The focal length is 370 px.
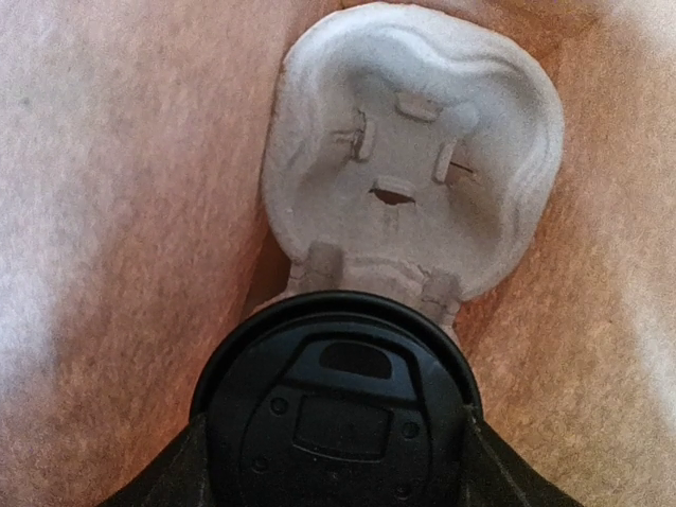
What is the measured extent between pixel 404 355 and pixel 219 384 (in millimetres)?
48

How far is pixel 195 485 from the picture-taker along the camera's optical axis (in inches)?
2.55

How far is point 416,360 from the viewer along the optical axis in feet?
0.279

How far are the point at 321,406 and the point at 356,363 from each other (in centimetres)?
1.4

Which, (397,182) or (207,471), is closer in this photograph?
(207,471)

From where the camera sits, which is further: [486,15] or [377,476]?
[486,15]

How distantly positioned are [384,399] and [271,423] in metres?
0.028

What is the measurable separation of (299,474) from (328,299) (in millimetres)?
44

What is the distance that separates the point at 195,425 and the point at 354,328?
1.82 inches

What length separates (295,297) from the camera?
0.091m

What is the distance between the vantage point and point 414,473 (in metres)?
0.077

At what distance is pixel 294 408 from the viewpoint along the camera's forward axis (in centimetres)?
8.2

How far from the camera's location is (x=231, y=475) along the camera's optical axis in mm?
75

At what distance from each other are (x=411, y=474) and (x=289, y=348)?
0.143 feet

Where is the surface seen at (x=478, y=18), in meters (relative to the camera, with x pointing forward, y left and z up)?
(0.143, -0.069, 0.113)

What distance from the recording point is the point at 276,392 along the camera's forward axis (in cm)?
8.3

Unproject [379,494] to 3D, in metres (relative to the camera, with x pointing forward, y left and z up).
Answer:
(0.075, -0.010, -0.058)

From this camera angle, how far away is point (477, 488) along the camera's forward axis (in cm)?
6.4

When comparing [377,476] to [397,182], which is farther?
[397,182]

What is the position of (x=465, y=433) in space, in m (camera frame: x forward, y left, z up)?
(0.079, -0.031, -0.044)

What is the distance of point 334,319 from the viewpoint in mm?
87
